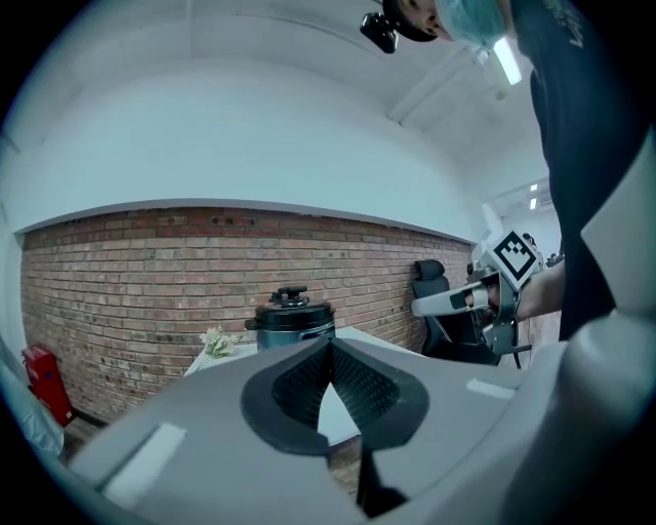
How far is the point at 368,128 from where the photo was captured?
1099 mm

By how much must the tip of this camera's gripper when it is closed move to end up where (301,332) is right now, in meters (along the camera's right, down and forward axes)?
(-0.070, 0.123, 0.257)

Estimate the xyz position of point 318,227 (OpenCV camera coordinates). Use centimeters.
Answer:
(-5.0, -21.5, 92.1)

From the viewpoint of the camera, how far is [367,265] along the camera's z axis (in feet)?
3.401

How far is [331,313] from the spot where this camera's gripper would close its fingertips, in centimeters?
36.2

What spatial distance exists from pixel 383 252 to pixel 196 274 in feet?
3.862

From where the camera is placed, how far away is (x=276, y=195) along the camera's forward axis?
27.21 inches

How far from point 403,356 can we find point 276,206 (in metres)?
0.796

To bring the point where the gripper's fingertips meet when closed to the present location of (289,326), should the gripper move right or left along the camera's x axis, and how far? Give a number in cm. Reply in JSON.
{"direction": "left", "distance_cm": 10.1}

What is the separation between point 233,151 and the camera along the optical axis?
0.618 m

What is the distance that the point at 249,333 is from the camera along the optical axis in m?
0.681

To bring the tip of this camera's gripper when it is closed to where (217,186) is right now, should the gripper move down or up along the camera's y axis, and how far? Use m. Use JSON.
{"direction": "up", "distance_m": 0.403}

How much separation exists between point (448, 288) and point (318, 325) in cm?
140.2

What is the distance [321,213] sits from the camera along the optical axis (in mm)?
864

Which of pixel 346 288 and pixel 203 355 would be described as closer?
pixel 203 355

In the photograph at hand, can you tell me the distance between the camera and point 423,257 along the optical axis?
1.344 metres

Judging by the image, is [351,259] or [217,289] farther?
[351,259]

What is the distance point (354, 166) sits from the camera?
933 mm

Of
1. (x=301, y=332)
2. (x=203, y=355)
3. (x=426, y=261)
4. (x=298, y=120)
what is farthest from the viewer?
(x=426, y=261)

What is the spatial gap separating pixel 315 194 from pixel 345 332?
0.772 metres

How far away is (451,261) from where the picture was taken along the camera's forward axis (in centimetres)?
162.6

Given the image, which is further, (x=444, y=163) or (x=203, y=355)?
(x=444, y=163)

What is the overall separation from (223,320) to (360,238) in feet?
3.086

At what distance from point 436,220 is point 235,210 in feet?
5.419

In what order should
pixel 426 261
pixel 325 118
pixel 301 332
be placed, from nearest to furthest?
1. pixel 301 332
2. pixel 325 118
3. pixel 426 261

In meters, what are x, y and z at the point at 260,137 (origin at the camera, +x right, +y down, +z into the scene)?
(-0.366, -0.696, 0.687)

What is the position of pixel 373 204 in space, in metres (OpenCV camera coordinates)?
(0.305, -0.378, 0.949)
